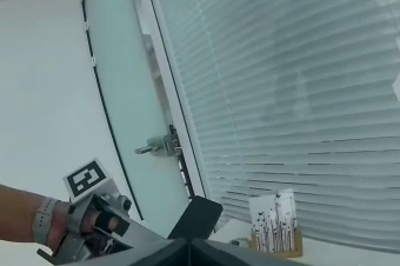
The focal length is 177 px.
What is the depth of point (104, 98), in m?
1.247
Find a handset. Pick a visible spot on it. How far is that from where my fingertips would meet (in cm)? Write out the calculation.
Where the fingertips would meet: pixel (176, 231), depth ≈ 10.7 cm
Handset: pixel (194, 216), depth ≈ 22.8 cm
Ahead = object depth - fingertip depth = 22.8 - 10.7 = 12.1 cm
Right of the fingertips ≈ 1.6 cm
Down from the fingertips ≈ 3.8 cm
Distance = sqrt(ahead^2 + right^2 + down^2) = sqrt(12.1^2 + 1.6^2 + 3.8^2) = 12.8 cm
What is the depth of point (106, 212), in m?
0.214
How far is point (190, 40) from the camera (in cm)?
46.0
